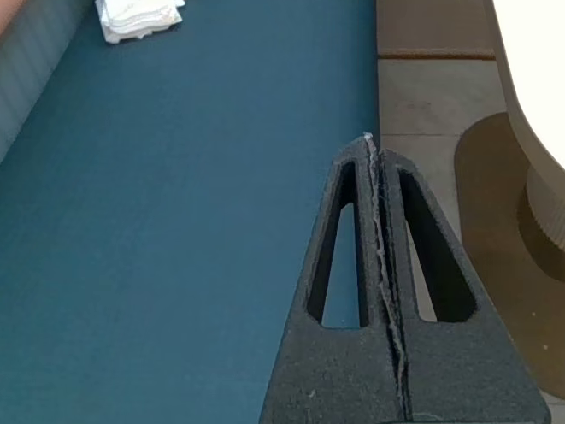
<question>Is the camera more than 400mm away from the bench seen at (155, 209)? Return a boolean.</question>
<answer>true</answer>
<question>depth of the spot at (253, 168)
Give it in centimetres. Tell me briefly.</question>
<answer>The distance between the lens and the spot at (253, 168) is 74.6cm.</answer>
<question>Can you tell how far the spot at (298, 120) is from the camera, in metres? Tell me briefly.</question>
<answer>The depth of the spot at (298, 120) is 0.795m.</answer>
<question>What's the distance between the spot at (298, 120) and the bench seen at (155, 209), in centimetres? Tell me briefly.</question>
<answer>The spot at (298, 120) and the bench seen at (155, 209) are 23.7cm apart.</answer>
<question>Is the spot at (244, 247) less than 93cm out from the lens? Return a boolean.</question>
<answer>true</answer>
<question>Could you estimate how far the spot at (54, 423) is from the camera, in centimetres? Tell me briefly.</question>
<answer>The distance from the camera to the spot at (54, 423) is 57.1cm.</answer>
